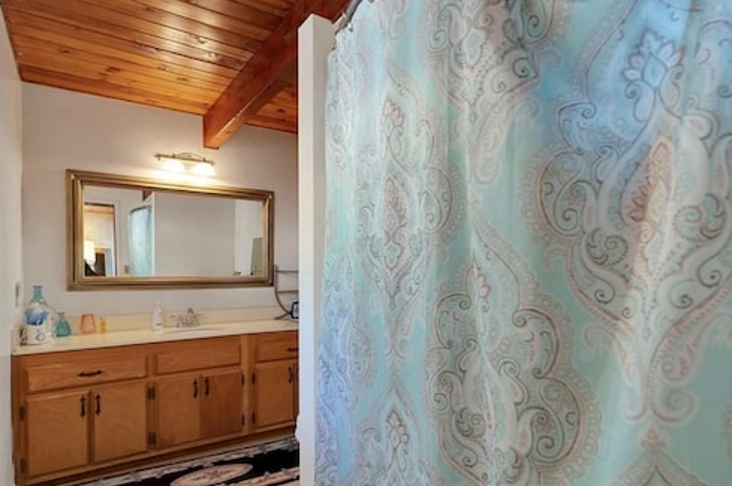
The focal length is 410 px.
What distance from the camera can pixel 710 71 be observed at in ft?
1.91

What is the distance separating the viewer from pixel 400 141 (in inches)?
42.0

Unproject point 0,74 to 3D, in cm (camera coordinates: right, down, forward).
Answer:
(-167, -76, 197)

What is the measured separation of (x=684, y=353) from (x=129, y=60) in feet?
9.74

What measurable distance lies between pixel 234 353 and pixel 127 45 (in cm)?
196

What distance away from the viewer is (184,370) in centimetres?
267

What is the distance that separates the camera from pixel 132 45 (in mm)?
2378

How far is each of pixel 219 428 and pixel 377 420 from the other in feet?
6.99

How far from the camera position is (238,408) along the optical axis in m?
2.83

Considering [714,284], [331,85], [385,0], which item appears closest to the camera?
[714,284]

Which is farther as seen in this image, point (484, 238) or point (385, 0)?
point (385, 0)

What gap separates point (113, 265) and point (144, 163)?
786 millimetres

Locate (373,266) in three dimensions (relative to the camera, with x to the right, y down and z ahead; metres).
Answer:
(0.02, 0.07, 1.14)

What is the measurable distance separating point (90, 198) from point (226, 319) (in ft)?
4.25

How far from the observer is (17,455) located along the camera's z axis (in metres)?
2.17

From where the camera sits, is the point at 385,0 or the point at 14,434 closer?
the point at 385,0

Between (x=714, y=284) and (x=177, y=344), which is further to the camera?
(x=177, y=344)

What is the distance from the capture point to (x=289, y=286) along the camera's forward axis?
370 centimetres

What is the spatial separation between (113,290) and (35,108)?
1282 mm

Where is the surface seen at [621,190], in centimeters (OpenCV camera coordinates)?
(42, -8, 67)

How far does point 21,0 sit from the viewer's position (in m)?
1.99

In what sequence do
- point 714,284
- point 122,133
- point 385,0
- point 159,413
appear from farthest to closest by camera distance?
point 122,133
point 159,413
point 385,0
point 714,284

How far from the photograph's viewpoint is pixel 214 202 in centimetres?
341
